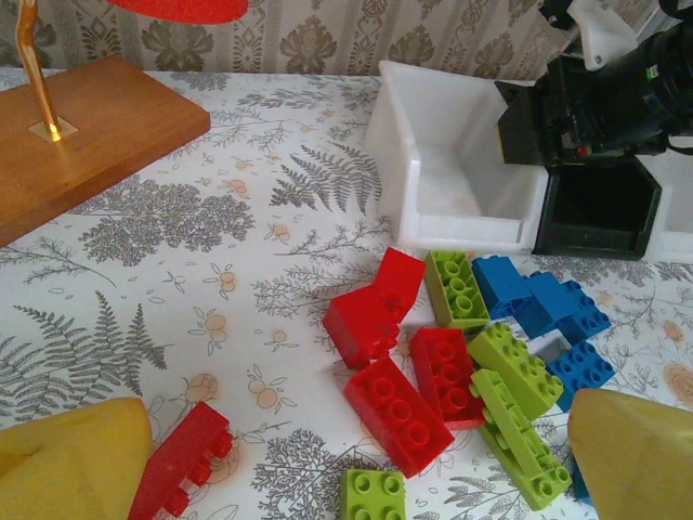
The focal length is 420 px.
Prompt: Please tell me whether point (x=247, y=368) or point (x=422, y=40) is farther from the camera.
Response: point (x=422, y=40)

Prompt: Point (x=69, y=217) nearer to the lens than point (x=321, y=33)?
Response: yep

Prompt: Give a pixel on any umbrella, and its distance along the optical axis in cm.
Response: umbrella not visible

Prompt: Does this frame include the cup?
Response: nope

